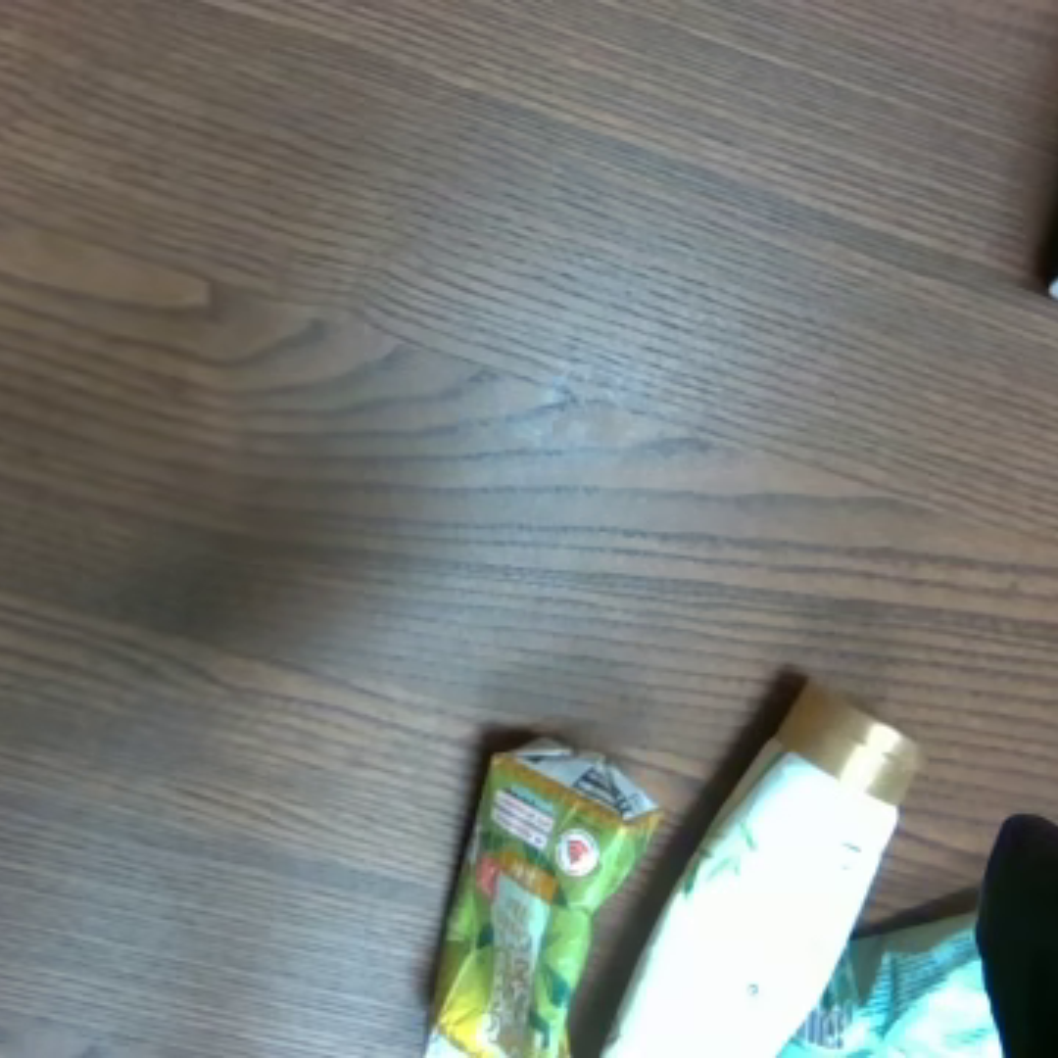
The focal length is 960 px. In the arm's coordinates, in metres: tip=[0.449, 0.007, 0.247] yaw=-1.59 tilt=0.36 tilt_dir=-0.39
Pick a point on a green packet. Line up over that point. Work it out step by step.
Green packet: at (565, 818)
Spot straight below the gripper: (364, 544)
Offset right in the image ~ 0.063 m
Offset up in the image ~ -0.084 m
Image right, in the arm's axes = (cos(yaw), sin(yaw)) = (cos(-1.59), sin(-1.59)) = (-0.019, -1.000)
Image up, in the arm's axes = (-sin(yaw), cos(yaw)) = (1.000, -0.019)
Move = offset right * image right + offset up * image up = 0.063 * (-0.019, -1.000) + (-0.084) * (1.000, -0.019) = (-0.085, -0.061) m
Target = tip + move = (0.449, 0.007) + (-0.085, -0.061) = (0.364, -0.054) m
Distance to move = sqrt((-0.085)**2 + (-0.061)**2) = 0.105 m
Lined up already (within 0.02 m)? 0.105 >= 0.02, so no
